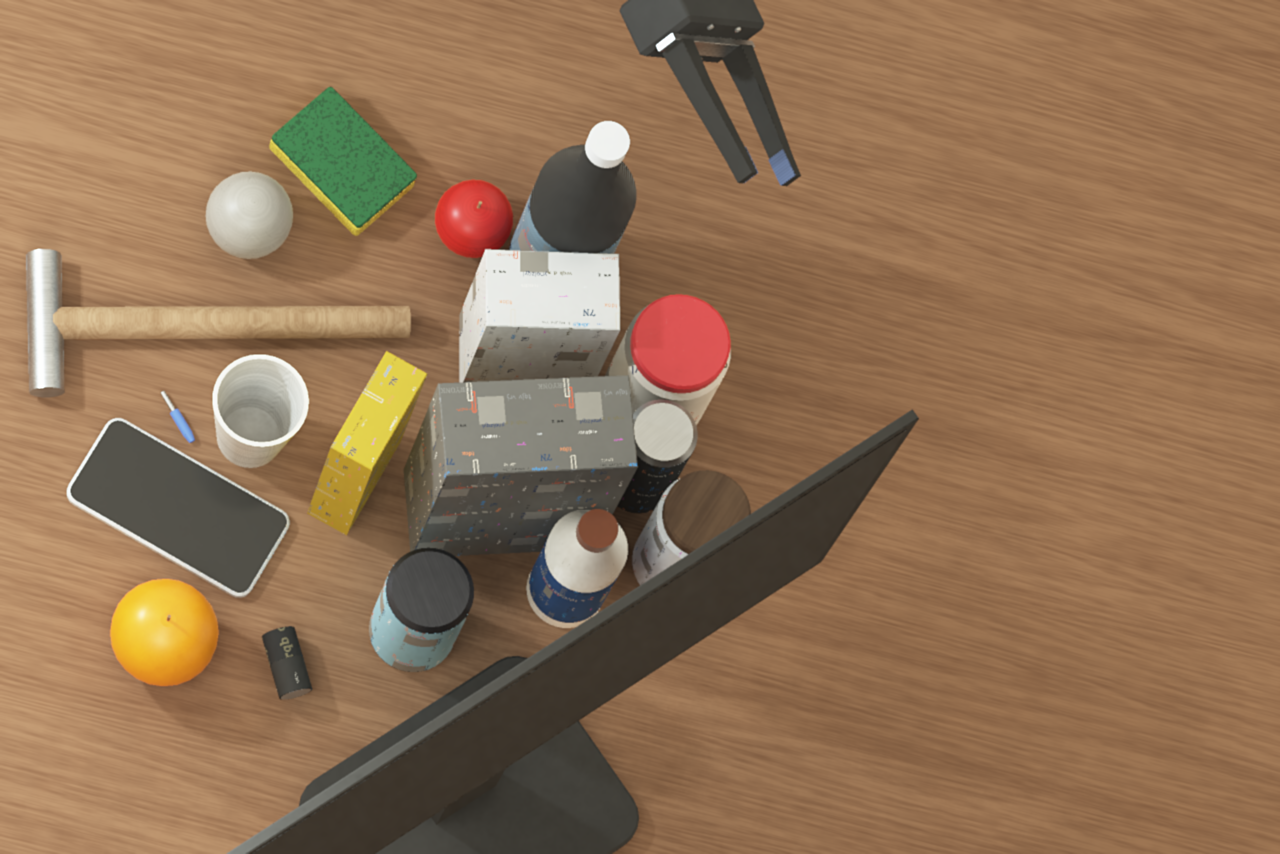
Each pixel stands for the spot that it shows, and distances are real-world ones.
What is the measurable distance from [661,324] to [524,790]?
1.201ft

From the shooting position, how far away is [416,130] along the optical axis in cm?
452.7

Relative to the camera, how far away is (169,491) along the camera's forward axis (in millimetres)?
4403

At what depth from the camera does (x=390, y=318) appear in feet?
14.606

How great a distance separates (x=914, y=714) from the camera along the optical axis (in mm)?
4451

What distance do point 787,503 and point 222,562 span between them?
24.14 inches

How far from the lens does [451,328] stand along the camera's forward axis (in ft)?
14.711

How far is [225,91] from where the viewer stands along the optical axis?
4.512m

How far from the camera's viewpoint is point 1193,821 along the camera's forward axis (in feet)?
14.633

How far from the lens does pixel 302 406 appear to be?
435.6 cm

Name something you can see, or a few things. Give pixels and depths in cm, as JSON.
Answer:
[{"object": "jar", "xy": [674, 353], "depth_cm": 435.4}, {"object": "box", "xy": [516, 461], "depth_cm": 422.5}]

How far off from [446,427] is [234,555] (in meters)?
0.258

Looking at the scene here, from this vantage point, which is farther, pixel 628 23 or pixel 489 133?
pixel 489 133

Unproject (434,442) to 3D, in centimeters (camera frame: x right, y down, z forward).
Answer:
(-15.1, 1.1, 426.7)

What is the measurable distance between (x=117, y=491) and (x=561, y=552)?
0.352 metres

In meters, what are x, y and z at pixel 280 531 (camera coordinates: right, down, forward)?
(-0.273, 0.079, 4.407)

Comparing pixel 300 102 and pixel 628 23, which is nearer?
pixel 628 23
